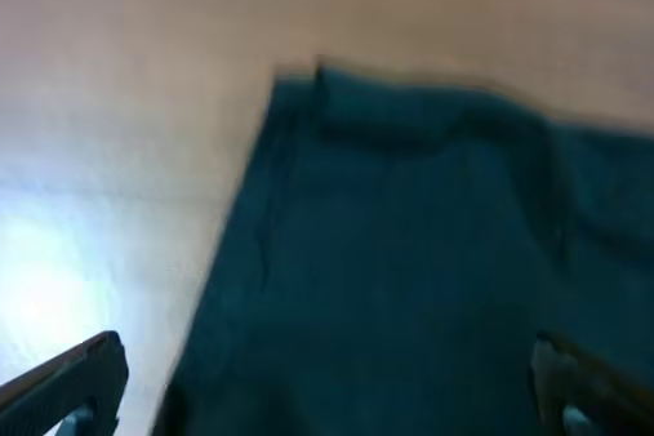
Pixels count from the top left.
1. In this picture, how far from the camera is the black fabric seen at [449, 225]? Give it in millimetres.
About 244 millimeters from the camera.
2. Looking at the gripper, is the black fabric seen at [449, 225] off to its left or its right?
That's right.
